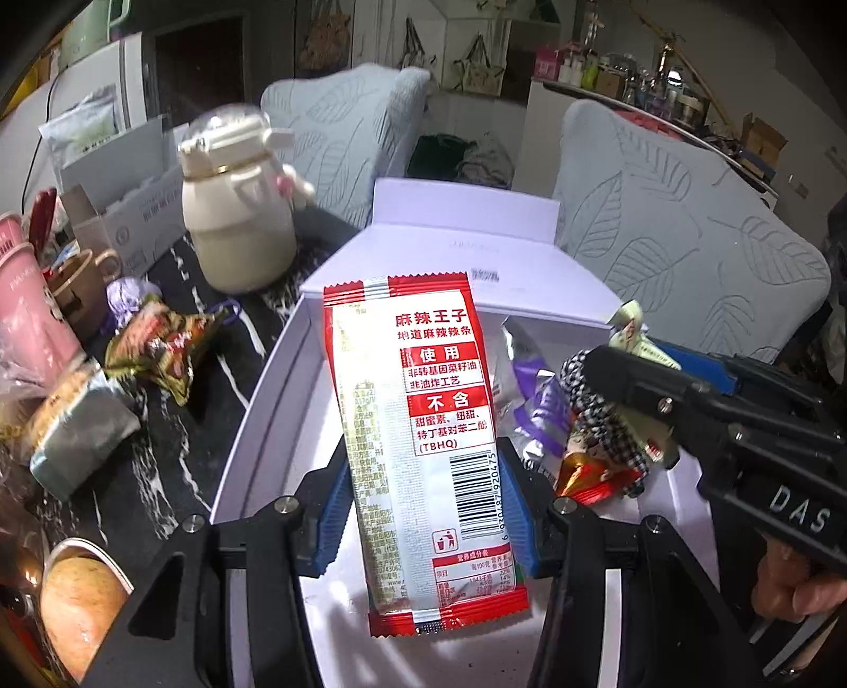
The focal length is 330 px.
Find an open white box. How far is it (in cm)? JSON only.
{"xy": [265, 424], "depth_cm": 13.9}
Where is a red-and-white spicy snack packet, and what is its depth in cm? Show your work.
Pixel: (424, 424)
Endpoints: (349, 463), (495, 440)
Apparent span = sqrt((495 - 349)^2 + (463 - 440)^2) = 148 px
Physical span: about 4.8 cm
Depth = focal length * physical span / apparent span = 330 * 4.8 / 148 = 10.7 cm
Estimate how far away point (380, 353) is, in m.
0.11
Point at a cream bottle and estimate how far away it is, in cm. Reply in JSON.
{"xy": [239, 223], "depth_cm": 20.3}
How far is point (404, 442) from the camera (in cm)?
10.1
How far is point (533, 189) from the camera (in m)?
1.35
